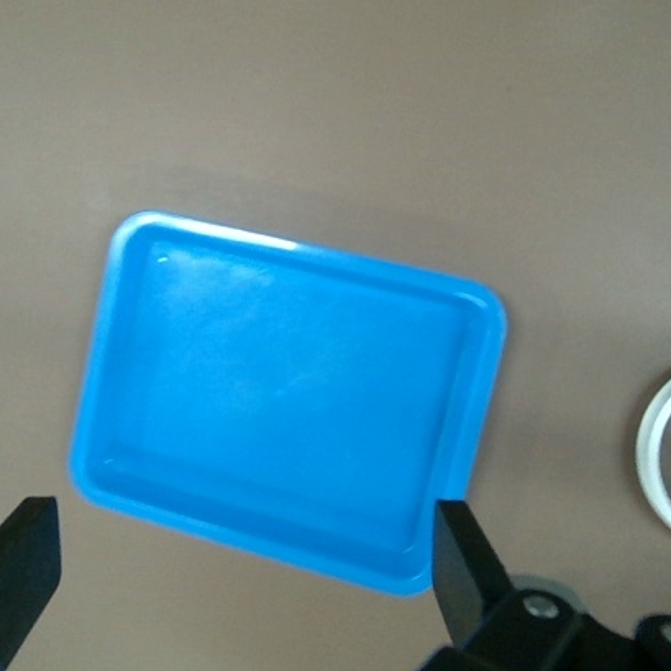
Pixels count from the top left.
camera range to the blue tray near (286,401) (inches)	22
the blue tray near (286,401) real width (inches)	13
